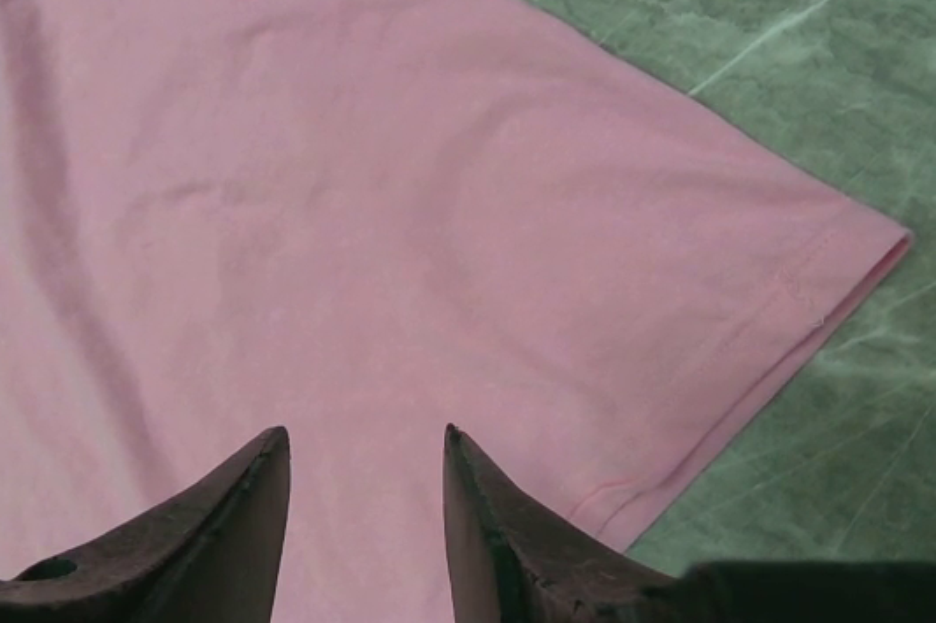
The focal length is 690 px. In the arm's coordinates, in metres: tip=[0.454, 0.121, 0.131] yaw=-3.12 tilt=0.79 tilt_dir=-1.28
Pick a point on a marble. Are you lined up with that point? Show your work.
Marble: pixel (805, 39)
Where the gripper would land if lowered vertically: (459, 373)
Gap right in the picture ~ 0.108 m
Gap up in the picture ~ 0.110 m
Picture right, in the arm's axes = (cos(yaw), sin(yaw)) = (cos(-3.12), sin(-3.12)) = (-1.000, -0.022)
Picture up, in the arm's axes = (-sin(yaw), cos(yaw)) = (0.022, -1.000)
Move = gap right * picture right + gap up * picture up = 0.108 * (-1.000, -0.022) + 0.110 * (0.022, -1.000) = (-0.106, -0.112) m
Target = tip + move = (0.454, 0.121) + (-0.106, -0.112) = (0.348, 0.009) m
Length of the move = sqrt((-0.106)**2 + (-0.112)**2) = 0.154 m
Lined up (within 0.02 m)? 0.154 >= 0.02, so no
